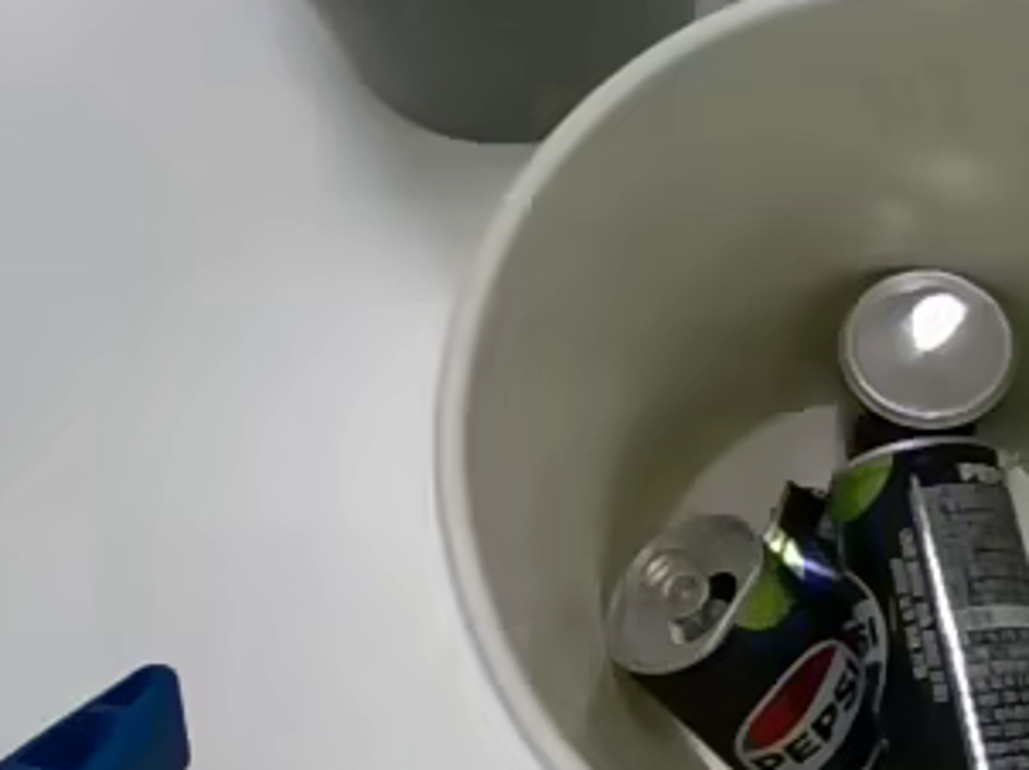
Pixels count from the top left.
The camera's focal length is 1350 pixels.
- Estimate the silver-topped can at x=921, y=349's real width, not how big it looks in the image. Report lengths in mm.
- 50 millimeters.
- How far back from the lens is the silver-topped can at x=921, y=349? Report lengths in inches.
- 15.4 inches.
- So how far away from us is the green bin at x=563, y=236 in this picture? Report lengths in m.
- 0.309 meters.
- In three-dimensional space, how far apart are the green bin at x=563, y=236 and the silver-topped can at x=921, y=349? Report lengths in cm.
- 12.9 centimeters.
